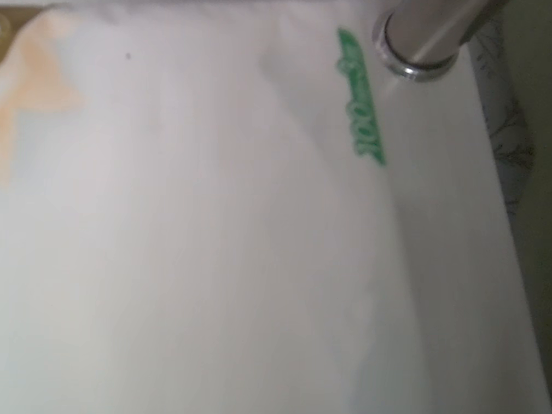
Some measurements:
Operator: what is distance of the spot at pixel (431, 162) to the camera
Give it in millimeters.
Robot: approx. 147 mm
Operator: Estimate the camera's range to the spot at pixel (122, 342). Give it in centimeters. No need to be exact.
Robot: approx. 5 cm
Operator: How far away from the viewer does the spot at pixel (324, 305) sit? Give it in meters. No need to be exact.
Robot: approx. 0.06 m
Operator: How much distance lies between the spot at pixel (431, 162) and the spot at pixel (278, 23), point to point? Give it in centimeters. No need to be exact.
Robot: approx. 9 cm
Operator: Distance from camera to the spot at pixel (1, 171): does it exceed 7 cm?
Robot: no
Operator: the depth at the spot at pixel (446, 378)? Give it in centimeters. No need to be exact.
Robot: approx. 13 cm
